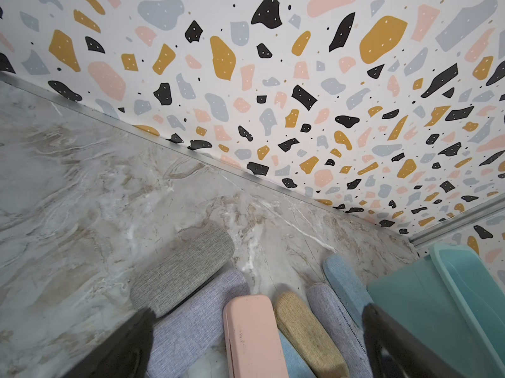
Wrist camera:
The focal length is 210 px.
Can you tell me how I should move the hand, sideways, vertically and forward or back, to get to the pink case at 252,333? -> left: 0.006 metres; down: 0.179 metres; forward: 0.105 metres
Can you tell me how I should move the hand, sideways, vertically and forward or back, to get to the tan case at 308,333? -> right: 0.082 metres; down: 0.243 metres; forward: 0.146 metres
Is the grey fabric case at 184,265 located at the right of the gripper, in this picture? Yes or no? -> no
How deep is the lilac case at 199,313 relative to the fingertips, in the gripper's pointing direction? -> 0.119 metres
How far left/right must the TCP travel to sit in line with the lilac case at 199,313? -> left: 0.073 metres
